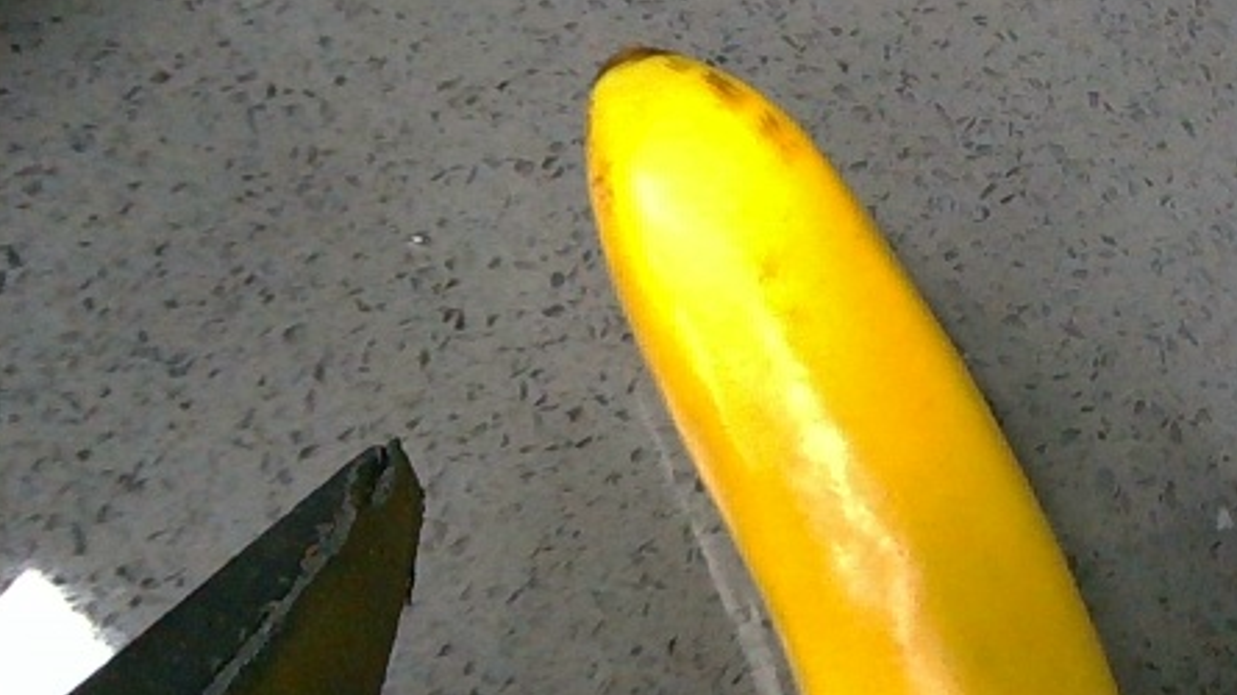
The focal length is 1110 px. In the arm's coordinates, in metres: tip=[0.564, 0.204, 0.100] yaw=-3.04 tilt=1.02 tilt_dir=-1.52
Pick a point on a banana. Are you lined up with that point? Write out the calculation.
Banana: at (868, 493)
Where the gripper would land if lowered straight down: (790, 538)
Gap right in the image ≈ 0.008 m
Gap up in the image ≈ 0.004 m
Image right, in the arm's axes = (cos(yaw), sin(yaw)) = (cos(-3.04), sin(-3.04)) = (-0.995, -0.101)
Image up, in the arm's axes = (-sin(yaw), cos(yaw)) = (0.101, -0.995)
Move = gap right × image right + gap up × image up = 0.008 × (-0.995, -0.101) + 0.004 × (0.101, -0.995) = (-0.008, -0.005) m
Goal = tip + move = (0.564, 0.204) + (-0.008, -0.005) = (0.556, 0.199) m
Length of the move = √((-0.008)² + (-0.005)²) = 0.009 m
Lined up (within 0.02 m)? 0.009 < 0.02, so yes
